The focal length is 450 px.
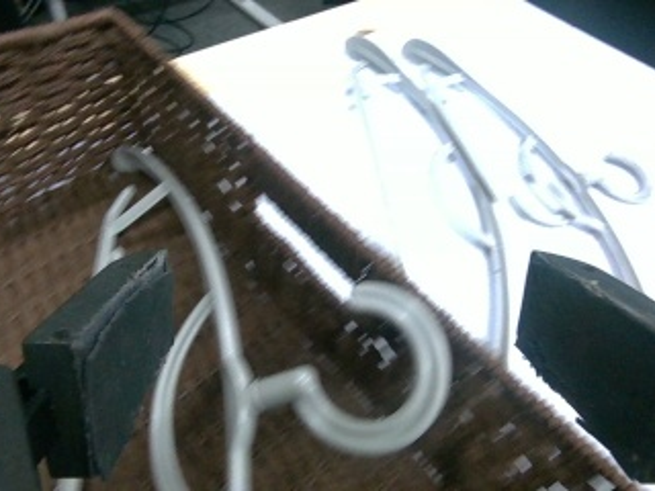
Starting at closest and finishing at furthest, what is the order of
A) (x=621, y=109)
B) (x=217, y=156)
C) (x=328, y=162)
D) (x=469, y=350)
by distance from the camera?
(x=469, y=350), (x=217, y=156), (x=328, y=162), (x=621, y=109)

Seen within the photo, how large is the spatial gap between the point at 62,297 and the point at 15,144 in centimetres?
10.4

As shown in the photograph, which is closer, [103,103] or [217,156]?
[217,156]

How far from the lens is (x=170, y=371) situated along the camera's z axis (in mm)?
251

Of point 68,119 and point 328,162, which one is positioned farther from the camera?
point 328,162

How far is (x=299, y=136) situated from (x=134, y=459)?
29.4 cm

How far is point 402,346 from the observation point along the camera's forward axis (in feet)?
0.664

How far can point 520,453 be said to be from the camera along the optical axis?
0.175 m

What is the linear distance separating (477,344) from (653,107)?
52.8 centimetres

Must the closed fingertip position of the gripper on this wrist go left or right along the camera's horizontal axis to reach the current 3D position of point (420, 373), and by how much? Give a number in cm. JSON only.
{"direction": "right", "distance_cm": 3.1}

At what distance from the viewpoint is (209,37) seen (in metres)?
1.737

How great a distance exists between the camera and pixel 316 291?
242 mm

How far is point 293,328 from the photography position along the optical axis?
281mm

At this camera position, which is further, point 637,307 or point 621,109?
point 621,109

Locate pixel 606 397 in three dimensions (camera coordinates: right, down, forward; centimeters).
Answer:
(4.7, 2.6, 7.7)

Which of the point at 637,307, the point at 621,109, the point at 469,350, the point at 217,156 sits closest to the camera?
the point at 637,307

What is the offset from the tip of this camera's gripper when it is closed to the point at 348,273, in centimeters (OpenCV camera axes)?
(0.5, 0.5, 9.1)

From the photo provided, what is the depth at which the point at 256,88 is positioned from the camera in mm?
451

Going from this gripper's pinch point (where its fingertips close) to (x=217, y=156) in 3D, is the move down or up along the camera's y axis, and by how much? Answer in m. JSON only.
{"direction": "up", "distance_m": 0.058}

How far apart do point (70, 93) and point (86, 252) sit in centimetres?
10.5

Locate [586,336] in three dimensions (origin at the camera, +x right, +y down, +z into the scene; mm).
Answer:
(46, 16, 80)

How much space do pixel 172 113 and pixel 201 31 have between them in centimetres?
172.9

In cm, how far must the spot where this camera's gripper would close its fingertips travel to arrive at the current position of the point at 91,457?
6.8

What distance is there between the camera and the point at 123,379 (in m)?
0.073

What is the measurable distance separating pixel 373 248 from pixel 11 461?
15.4cm

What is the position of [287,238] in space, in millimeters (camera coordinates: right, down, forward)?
(-22, -4, 236)

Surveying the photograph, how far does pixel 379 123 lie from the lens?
1.443 ft
